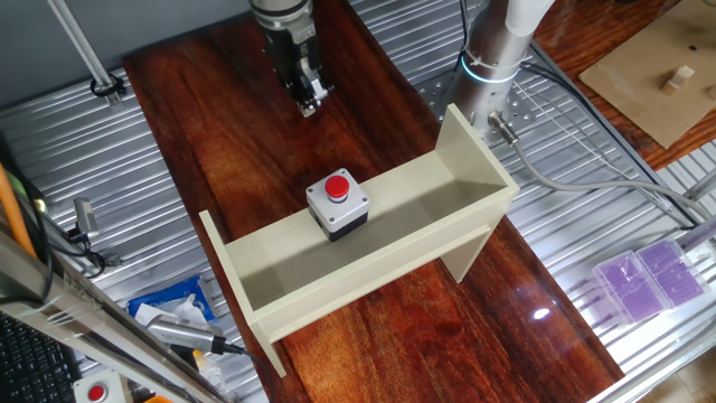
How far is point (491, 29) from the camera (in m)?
0.971
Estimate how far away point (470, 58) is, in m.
1.059
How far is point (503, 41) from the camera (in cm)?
97.9
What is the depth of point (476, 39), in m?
1.017
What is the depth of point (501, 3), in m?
0.907
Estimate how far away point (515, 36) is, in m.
0.965
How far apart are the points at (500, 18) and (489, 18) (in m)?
0.030
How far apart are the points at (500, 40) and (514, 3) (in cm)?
10.1
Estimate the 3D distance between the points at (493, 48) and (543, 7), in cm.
11.5
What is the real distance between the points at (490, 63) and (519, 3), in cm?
16.4
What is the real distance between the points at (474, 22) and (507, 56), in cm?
9.2
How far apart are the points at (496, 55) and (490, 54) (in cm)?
1.1
